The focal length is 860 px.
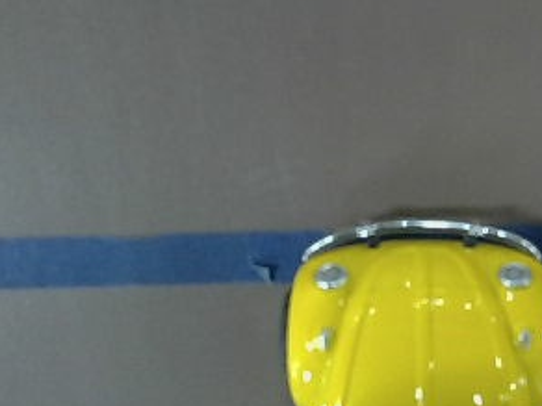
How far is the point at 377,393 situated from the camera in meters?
0.138

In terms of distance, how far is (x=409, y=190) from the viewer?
162mm

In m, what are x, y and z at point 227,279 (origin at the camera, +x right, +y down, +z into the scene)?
(-0.008, 0.015, 0.169)

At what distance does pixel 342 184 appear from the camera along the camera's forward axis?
0.538 feet

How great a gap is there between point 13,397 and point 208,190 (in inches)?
2.32

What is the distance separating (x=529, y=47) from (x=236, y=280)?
0.233 feet

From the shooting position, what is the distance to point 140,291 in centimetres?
17.2

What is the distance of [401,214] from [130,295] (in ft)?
0.183

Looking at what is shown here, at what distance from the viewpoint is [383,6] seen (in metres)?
0.159

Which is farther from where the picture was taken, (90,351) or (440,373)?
(90,351)

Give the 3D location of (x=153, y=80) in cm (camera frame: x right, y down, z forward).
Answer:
(-2.2, -2.3, 16.7)

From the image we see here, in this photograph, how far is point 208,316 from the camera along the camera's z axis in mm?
171

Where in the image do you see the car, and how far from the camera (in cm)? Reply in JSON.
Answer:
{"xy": [424, 386], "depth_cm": 13.7}

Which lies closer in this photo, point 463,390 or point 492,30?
point 463,390

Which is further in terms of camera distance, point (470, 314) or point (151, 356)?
point (151, 356)

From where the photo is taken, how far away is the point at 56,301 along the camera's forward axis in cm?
17.5

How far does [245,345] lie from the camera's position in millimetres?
171

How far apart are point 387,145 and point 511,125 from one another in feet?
0.077
